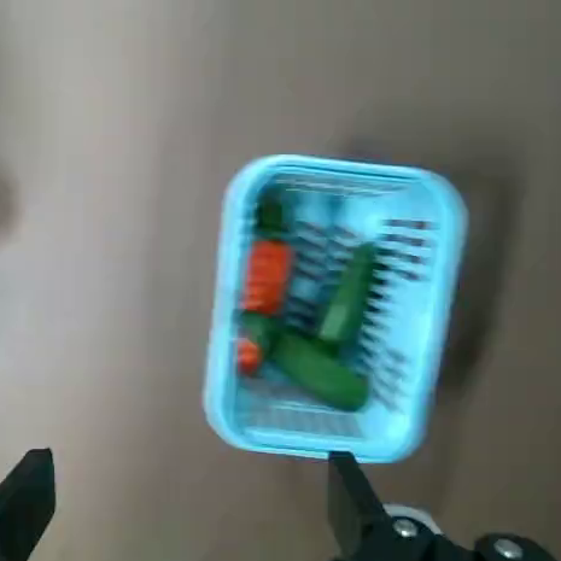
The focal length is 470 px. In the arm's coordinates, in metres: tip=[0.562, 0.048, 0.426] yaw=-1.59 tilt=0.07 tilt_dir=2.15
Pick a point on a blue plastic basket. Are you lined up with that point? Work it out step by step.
Blue plastic basket: at (401, 410)
Going straight down, the gripper lands at: (227, 306)
Offset right in the image: about 0.165 m
Offset up in the image: about -0.105 m
Image right, in the arm's axes = (cos(yaw), sin(yaw)) = (cos(-1.59), sin(-1.59)) = (-0.019, -1.000)
Image up, in the arm's axes = (-sin(yaw), cos(yaw)) = (1.000, -0.019)
Move = offset right * image right + offset up * image up = 0.165 * (-0.019, -1.000) + (-0.105) * (1.000, -0.019) = (-0.108, -0.163) m
Goal = tip + move = (0.562, 0.048) + (-0.108, -0.163) = (0.454, -0.115) m
Distance to move = sqrt((-0.108)^2 + (-0.163)^2) = 0.196 m
Lined up (within 0.02 m)? 0.196 >= 0.02, so no
